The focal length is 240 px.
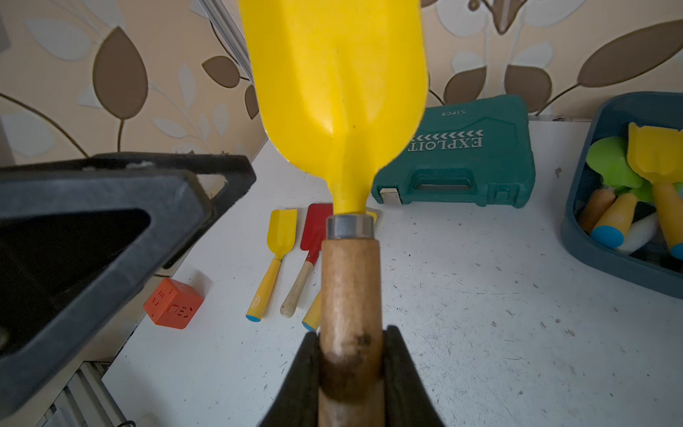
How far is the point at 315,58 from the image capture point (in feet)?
0.32

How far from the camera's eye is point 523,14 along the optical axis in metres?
0.35

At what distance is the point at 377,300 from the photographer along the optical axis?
0.08m

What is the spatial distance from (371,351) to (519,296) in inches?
12.71

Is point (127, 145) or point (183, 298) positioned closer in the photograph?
point (183, 298)

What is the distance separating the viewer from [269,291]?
42.0 cm

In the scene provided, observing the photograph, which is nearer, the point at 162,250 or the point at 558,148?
the point at 162,250

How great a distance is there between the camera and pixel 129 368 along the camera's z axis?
46.0 centimetres

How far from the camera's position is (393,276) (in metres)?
0.38

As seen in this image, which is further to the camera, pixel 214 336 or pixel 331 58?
pixel 214 336

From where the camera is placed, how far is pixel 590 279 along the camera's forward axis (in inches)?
11.57

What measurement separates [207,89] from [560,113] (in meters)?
0.75

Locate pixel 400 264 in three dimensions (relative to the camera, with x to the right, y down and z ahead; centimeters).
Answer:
(8.5, 8.3, 38.2)

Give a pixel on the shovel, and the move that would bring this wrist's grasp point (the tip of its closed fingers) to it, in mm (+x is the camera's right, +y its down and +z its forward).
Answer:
(335, 93), offset (-5, -94, 0)

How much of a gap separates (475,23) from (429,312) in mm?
422

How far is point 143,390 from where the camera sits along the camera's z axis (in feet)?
1.40

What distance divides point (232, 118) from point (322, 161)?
67.9 centimetres

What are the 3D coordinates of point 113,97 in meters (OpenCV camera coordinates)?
(-0.448, -0.199, 0.458)
